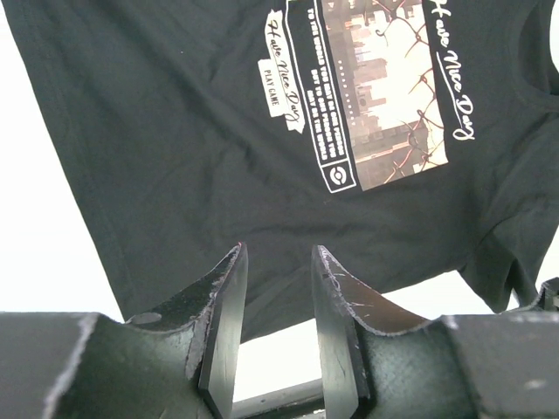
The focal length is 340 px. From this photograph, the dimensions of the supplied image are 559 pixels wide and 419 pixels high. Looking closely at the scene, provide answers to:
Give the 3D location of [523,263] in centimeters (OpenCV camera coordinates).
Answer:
(34.2, 7.2, 48.0)

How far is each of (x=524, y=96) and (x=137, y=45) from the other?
1.572 feet

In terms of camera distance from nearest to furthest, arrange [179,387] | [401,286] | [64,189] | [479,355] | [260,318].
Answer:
1. [479,355]
2. [179,387]
3. [64,189]
4. [260,318]
5. [401,286]

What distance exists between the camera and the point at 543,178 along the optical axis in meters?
0.48

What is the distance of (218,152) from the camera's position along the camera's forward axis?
33.8 cm

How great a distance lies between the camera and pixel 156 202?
326mm

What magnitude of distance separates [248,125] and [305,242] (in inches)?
5.50

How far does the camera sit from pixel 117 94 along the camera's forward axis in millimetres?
305

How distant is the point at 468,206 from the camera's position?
17.50 inches

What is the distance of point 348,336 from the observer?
7.4cm

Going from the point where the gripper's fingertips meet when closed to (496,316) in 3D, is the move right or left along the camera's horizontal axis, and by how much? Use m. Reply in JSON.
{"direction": "right", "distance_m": 0.024}

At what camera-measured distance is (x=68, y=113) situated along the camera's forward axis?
0.969ft

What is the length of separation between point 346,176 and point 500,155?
0.23 meters

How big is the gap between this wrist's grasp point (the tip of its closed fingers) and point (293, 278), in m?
0.24

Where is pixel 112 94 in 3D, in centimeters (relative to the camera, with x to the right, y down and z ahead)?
(-15.3, -10.6, 30.4)

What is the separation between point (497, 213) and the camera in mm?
457

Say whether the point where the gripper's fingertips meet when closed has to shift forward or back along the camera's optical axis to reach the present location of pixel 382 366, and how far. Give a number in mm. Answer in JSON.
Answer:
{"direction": "back", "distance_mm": 94}

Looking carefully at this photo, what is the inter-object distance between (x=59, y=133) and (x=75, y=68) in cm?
5.8

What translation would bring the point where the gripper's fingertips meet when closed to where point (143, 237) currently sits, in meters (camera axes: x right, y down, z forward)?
(-0.132, 0.007, 0.177)

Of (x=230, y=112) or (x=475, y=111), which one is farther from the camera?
(x=475, y=111)

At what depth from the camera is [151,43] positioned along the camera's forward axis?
0.31m

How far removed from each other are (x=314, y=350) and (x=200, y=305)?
0.35 meters

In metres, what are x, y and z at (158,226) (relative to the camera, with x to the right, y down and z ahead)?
(-0.120, 0.014, 0.329)

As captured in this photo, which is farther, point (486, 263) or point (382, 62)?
point (486, 263)

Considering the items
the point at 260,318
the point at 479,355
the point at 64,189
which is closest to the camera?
the point at 479,355

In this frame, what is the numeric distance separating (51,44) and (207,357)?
32.7 centimetres

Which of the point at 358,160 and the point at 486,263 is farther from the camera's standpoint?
the point at 486,263
